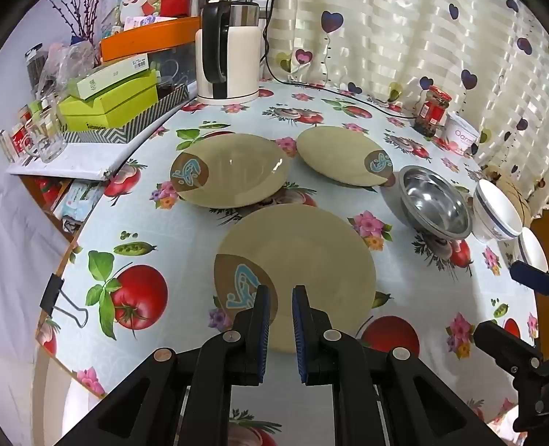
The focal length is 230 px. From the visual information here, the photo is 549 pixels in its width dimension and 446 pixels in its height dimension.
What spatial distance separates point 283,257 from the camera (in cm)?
21.2

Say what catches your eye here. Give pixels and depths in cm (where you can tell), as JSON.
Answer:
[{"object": "binder clip", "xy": [58, 301]}, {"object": "kettle", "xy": [229, 53], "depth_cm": 33.6}, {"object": "steel bowl", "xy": [436, 202], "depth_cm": 27.8}, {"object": "blue band", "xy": [496, 213]}, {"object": "red-lidded jar", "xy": [432, 111], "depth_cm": 40.0}]

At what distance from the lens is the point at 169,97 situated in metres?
0.397

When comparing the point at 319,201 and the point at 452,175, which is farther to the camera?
the point at 452,175

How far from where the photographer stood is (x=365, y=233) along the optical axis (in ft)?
0.793

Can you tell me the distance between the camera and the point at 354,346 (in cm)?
6.7

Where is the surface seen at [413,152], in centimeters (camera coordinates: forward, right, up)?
(38.2, 28.4, 15.0)

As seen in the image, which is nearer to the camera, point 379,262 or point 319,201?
point 379,262

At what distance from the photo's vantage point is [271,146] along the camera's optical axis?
29.9cm

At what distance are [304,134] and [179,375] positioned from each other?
33.9 cm

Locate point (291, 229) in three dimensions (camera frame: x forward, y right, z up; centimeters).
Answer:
(22.8, 1.7, -0.7)

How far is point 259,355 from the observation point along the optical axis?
2.64 inches

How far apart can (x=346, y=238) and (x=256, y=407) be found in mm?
179

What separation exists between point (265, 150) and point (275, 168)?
0.128ft

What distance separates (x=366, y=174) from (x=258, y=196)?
0.159 metres

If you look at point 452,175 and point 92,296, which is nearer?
point 92,296

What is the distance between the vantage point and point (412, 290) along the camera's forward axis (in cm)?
20.0

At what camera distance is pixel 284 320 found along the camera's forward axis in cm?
17.3
